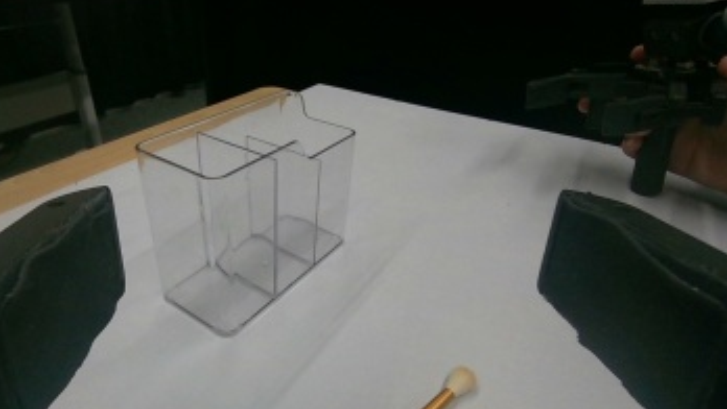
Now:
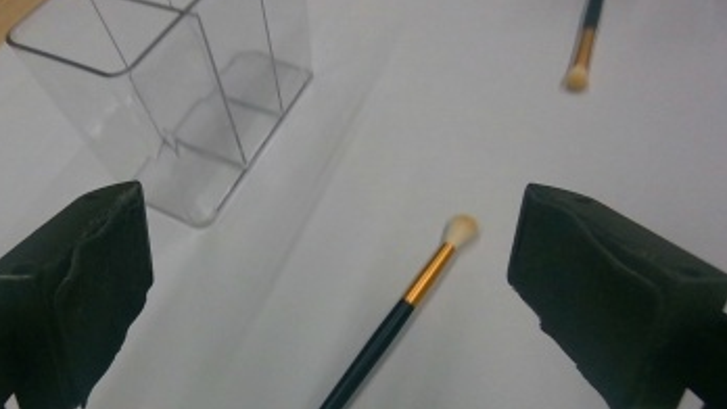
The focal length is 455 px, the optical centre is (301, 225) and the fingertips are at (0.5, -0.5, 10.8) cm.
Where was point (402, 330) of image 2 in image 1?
out of view
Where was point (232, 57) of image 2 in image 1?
[282, 216]
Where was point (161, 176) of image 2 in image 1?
[205, 283]
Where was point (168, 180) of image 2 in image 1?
[206, 293]
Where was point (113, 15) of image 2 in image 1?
[209, 151]
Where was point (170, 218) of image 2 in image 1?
[198, 323]
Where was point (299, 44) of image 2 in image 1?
[337, 218]
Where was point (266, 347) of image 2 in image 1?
out of view
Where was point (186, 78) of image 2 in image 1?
[247, 216]
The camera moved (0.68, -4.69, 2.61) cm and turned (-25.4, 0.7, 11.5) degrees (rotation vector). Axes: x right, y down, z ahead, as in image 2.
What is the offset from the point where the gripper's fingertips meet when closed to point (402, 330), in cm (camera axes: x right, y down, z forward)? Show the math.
In image 1: out of view, so can't triangulate
Estimated depth ~ 19.9 cm
Right of the camera = (x - centre x) * depth / focal length = (402 - 301) * 19.9 / 455 = 4.4 cm
Down from the camera = (y - centre y) * depth / focal length = (330 - 225) * 19.9 / 455 = 4.6 cm
From the fingertips = (right, down, depth) - fingertips = (4.4, 4.6, 19.9) - (0.5, -0.5, 10.8) = (3.9, 5.1, 9.1) cm
Is that point where the fingertips would close? no
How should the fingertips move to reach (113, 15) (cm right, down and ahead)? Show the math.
In image 1: (209, 151)
Lens distortion: small
Corrected for the turn = (209, 151) rotated by (25.4, -0.7, -11.5) degrees = (147, -61)
Parallax in y = -61 - 15 = -76 px
Pixels from centre = -61 - 225 = -286 px
Depth = (focal length * move down - pixels from centre * move ahead) / parallax = (455 * (-4.69) - (-286) * 2.61) / (-76) = (-2133.95 - (-746.46)) / (-76) = -1387.49 / (-76) = 18.3 cm
Right of the camera = (x - centre x) * depth / focal length = (113 - 301) * 18.3 / 455 = -7.6 cm
Down from the camera = (y - centre y) * depth / focal length = (15 - 225) * 18.3 / 455 = -8.4 cm
From the fingertips = (right, down, depth) - fingertips = (-7.6, -8.4, 18.3) - (0.5, -0.5, 10.8) = (-8.1, -7.9, 7.5) cm
Is that point where the fingertips would close? no
